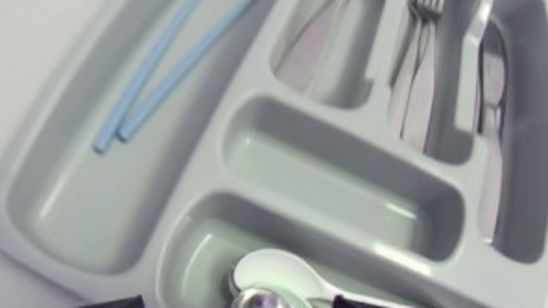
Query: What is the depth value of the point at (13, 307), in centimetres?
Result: Approximately 17.0 centimetres.
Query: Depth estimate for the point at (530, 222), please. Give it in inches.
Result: Approximately 8.6 inches.
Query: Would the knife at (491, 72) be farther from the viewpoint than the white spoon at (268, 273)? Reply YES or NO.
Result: YES.
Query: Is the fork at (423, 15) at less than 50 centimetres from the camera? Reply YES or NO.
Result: YES.
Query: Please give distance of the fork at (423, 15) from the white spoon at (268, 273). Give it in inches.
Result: Approximately 9.5 inches.
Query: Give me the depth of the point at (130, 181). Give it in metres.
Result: Approximately 0.211 metres.
